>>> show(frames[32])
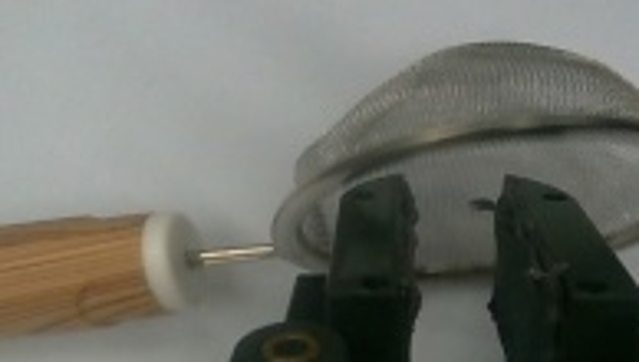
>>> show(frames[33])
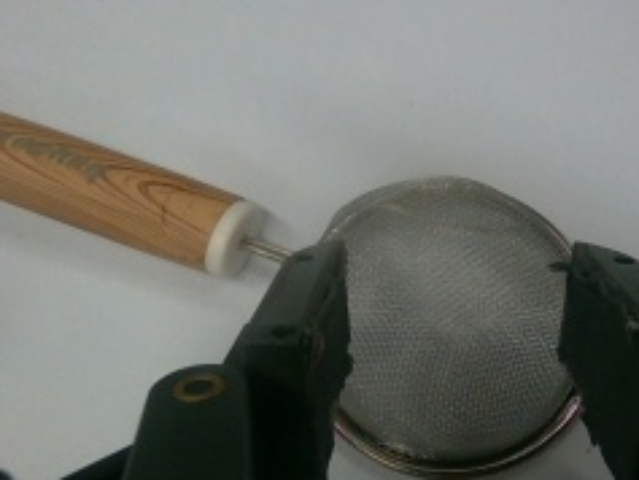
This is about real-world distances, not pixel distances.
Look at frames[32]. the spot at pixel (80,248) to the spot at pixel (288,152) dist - 2.0 in
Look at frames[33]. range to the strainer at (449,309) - 4.7 in
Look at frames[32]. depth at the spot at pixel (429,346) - 5.5 in
